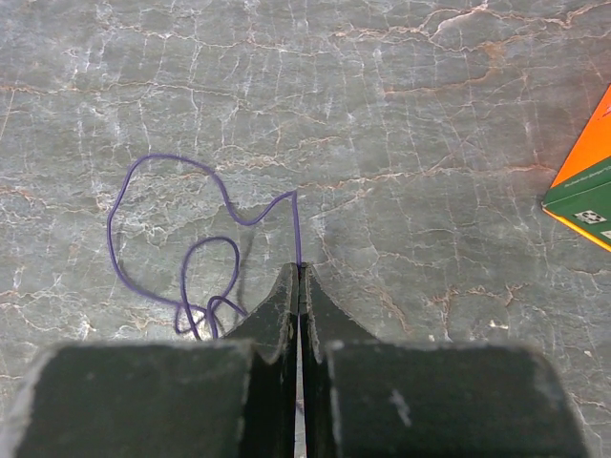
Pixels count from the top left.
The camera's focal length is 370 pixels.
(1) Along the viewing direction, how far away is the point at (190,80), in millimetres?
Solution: 211 millimetres
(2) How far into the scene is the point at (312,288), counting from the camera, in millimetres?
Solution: 119 millimetres
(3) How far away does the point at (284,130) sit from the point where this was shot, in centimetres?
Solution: 20.4 centimetres
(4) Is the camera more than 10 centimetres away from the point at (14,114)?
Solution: Yes
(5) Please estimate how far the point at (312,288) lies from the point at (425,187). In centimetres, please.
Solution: 10.7 centimetres
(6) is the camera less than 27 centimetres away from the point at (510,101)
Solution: Yes
